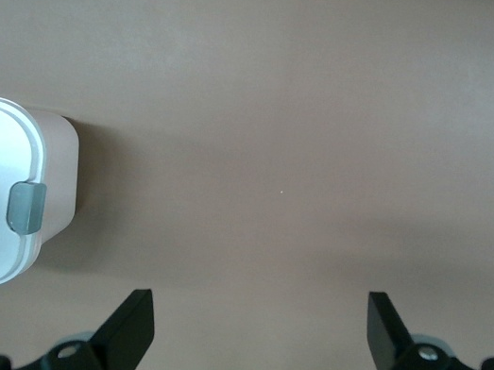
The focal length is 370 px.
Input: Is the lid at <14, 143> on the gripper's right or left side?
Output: left
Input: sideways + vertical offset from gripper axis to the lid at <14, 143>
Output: left 32.6 cm and up 5.7 cm
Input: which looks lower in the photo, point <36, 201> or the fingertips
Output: the fingertips
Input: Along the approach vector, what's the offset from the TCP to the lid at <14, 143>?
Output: roughly 29.7 cm
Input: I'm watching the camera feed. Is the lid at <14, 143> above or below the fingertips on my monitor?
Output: above
